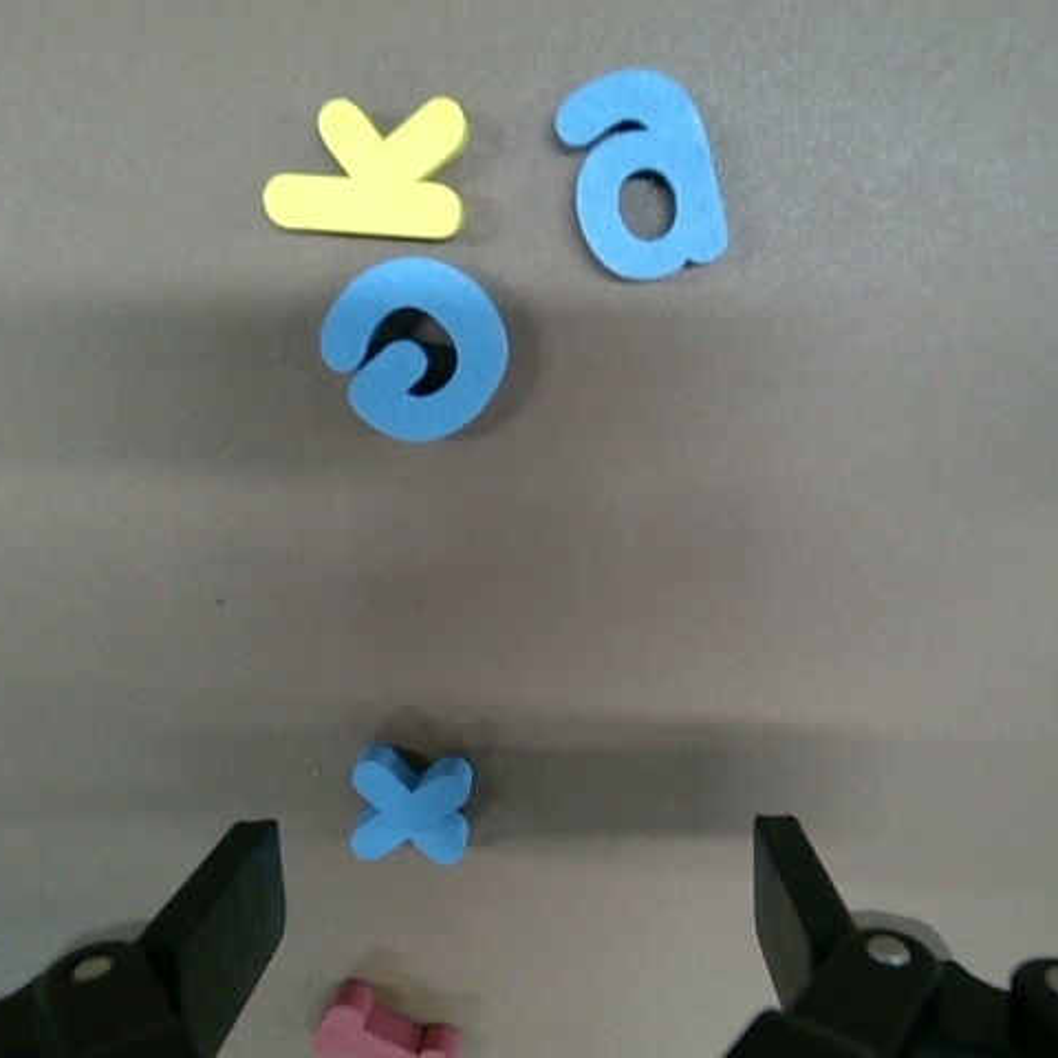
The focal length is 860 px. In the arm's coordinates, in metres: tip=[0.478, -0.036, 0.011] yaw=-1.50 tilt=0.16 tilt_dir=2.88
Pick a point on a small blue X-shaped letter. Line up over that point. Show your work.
Small blue X-shaped letter: at (408, 803)
Going straight down, the gripper lands at: (526, 788)
Error right in the picture: about -0.023 m
Error up in the picture: about 0.001 m
Picture right, in the arm's axes = (cos(yaw), sin(yaw)) = (cos(-1.50), sin(-1.50)) = (0.071, -0.997)
Picture up, in the arm's axes = (-sin(yaw), cos(yaw)) = (0.997, 0.071)
Move = error right * picture right + error up * picture up = -0.023 * (0.071, -0.997) + 0.001 * (0.997, 0.071) = (-0.001, 0.023) m
New position = tip + move = (0.478, -0.036) + (-0.001, 0.023) = (0.477, -0.013) m
Length of the move = sqrt((-0.001)^2 + 0.023^2) = 0.023 m
Lined up to begin with (within 0.02 m)? 0.023 >= 0.02, so no
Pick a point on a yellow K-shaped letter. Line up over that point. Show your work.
Yellow K-shaped letter: at (371, 175)
Going straight down, the gripper lands at: (526, 788)
Error right in the picture: about -0.021 m
Error up in the picture: about 0.122 m
Picture right, in the arm's axes = (cos(yaw), sin(yaw)) = (cos(-1.50), sin(-1.50)) = (0.071, -0.997)
Picture up, in the arm's axes = (-sin(yaw), cos(yaw)) = (0.997, 0.071)
Move = error right * picture right + error up * picture up = -0.021 * (0.071, -0.997) + 0.122 * (0.997, 0.071) = (0.120, 0.030) m
New position = tip + move = (0.478, -0.036) + (0.120, 0.030) = (0.598, -0.006) m
Length of the move = sqrt(0.120^2 + 0.030^2) = 0.124 m
Lined up to begin with (within 0.02 m)? 0.124 >= 0.02, so no
